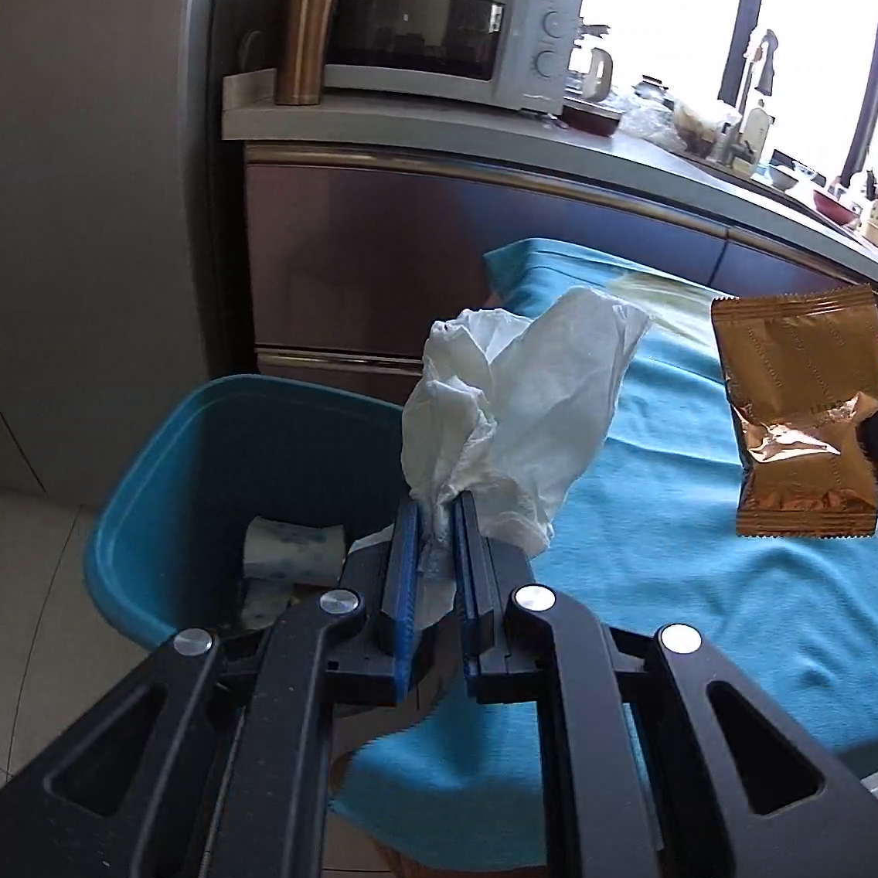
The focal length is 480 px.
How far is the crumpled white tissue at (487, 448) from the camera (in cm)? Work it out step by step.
Real size ≈ 5.3 cm
Opposite edges: (403, 415), (574, 482)
Apparent size = √((574 - 403)² + (482 - 415)²) = 184 px
Depth = focal length · real size / apparent size = 480 · 5.3 / 184 = 13.8 cm
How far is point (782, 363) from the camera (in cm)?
15.2
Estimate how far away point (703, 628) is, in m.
0.161
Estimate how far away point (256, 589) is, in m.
0.328
